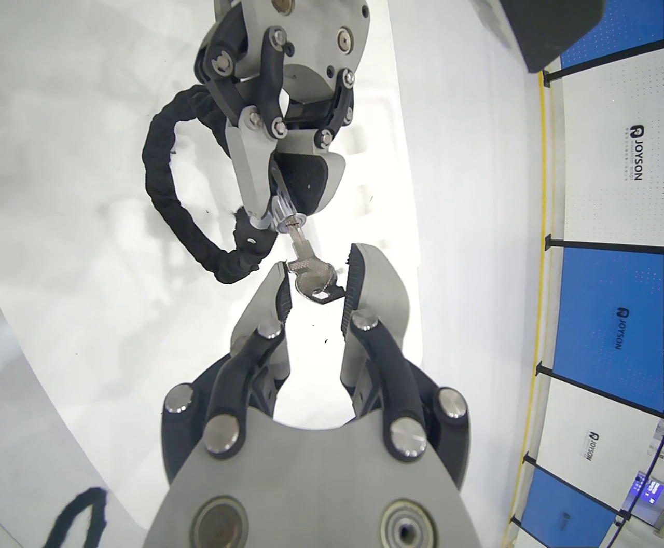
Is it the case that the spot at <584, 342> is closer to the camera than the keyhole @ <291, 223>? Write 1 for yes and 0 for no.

0

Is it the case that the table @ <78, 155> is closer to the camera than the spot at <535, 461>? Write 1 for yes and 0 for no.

1

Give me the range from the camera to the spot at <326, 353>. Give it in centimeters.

45.1 centimeters

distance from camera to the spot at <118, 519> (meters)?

0.320 meters

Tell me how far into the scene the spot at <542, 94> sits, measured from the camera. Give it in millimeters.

1912 millimeters

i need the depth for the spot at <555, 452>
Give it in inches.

107.9 inches

